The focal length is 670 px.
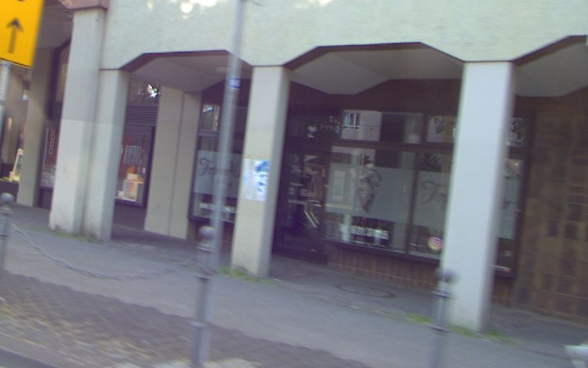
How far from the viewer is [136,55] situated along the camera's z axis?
38.5 ft

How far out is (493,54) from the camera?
8579 millimetres

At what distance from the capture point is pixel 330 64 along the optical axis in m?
10.5

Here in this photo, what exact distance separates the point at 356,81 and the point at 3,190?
37.4ft

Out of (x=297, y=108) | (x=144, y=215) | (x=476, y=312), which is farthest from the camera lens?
(x=144, y=215)

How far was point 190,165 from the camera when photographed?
1414cm

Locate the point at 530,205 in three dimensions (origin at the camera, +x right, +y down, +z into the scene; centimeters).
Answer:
(336, 29, 1066)

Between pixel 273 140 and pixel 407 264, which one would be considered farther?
pixel 407 264

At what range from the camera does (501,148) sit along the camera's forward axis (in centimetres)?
848

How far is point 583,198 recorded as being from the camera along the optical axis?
10.3m

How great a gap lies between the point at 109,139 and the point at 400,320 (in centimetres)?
624

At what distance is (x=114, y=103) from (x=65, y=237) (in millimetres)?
2550

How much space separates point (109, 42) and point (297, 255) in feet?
17.7

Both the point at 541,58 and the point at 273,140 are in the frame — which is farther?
the point at 273,140

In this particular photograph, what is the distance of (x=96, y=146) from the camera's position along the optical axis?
477 inches

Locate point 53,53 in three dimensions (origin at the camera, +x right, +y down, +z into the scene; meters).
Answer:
(-6.40, -3.37, 16.94)

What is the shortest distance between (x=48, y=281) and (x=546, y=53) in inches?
248

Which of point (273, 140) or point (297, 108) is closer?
point (273, 140)

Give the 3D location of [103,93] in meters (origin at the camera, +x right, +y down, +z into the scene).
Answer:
(-3.57, -1.64, 12.12)

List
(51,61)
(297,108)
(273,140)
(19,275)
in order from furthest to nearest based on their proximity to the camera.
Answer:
(51,61), (297,108), (273,140), (19,275)

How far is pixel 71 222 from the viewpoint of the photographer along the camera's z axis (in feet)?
39.6

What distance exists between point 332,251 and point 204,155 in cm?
337

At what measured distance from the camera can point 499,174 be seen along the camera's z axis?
846cm
